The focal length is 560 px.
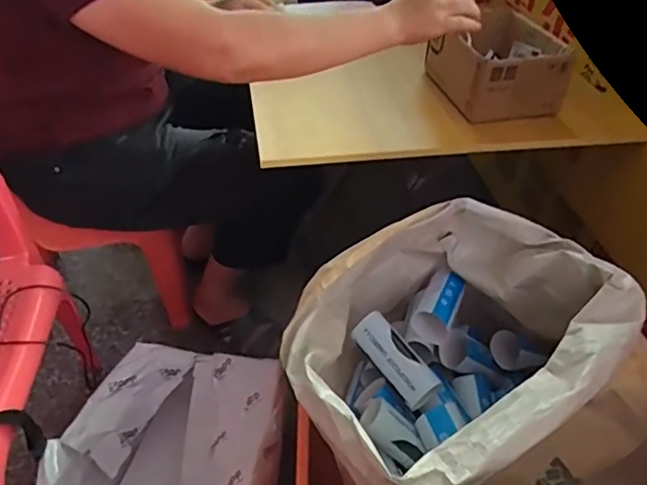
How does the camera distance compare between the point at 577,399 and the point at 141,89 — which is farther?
the point at 141,89

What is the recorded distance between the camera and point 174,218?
1.004 meters

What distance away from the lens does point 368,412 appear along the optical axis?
0.677 meters

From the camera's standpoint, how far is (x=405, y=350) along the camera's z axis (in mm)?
700

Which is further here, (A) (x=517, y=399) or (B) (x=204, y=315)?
(B) (x=204, y=315)

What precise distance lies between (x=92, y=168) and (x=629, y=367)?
0.848 meters

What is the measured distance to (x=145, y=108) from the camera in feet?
3.497

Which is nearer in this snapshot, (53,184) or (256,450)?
(256,450)

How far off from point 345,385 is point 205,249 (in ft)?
2.062

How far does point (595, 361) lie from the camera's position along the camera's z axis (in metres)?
0.541

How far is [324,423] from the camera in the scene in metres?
0.563

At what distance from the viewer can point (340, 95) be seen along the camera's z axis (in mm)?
838

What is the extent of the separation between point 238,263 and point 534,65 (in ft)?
2.131

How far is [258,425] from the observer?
856mm

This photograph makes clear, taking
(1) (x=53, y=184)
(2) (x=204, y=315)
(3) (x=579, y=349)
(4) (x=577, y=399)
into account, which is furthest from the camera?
(2) (x=204, y=315)

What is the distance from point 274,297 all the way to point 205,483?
0.412m

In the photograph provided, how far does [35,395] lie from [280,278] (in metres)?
0.552

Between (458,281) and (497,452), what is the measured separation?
318 millimetres

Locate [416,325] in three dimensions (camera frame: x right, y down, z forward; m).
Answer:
(0.121, 0.108, 0.728)

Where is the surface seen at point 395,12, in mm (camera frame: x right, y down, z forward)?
(107, -338, 816)

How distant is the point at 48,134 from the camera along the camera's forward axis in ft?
3.398

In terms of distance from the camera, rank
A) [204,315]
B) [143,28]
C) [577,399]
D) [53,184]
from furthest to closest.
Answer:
[204,315] > [53,184] > [143,28] > [577,399]

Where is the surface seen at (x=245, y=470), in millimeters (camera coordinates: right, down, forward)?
(-112, 331, 817)
